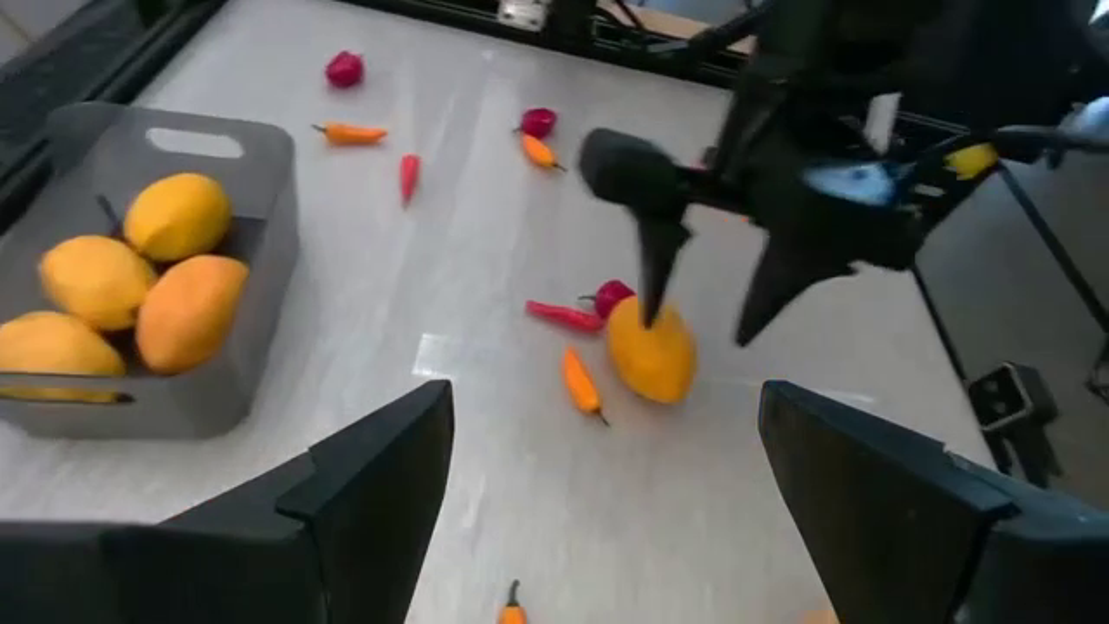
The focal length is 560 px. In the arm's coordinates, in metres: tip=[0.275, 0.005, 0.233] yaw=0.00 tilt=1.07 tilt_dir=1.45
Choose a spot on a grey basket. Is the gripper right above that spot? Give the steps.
Grey basket: at (110, 162)
Spot straight below the gripper: below the picture
Offset right in the picture ≈ -0.276 m
Offset up in the picture ≈ 0.260 m
Picture right, in the arm's axes = (cos(yaw), sin(yaw)) = (cos(0.00), sin(0.00)) = (1.000, 0.000)
Picture up, in the arm's axes = (-sin(yaw), cos(yaw)) = (0.000, 1.000)
Move = offset right * picture right + offset up * picture up = -0.276 * (1.000, 0.000) + 0.260 * (0.000, 1.000) = (-0.276, 0.260) m
Target = tip + move = (0.275, 0.005) + (-0.276, 0.260) = (-0.001, 0.265) m
Length of the move = sqrt((-0.276)^2 + 0.260^2) = 0.379 m
Lined up (within 0.02 m)? 0.379 >= 0.02, so no
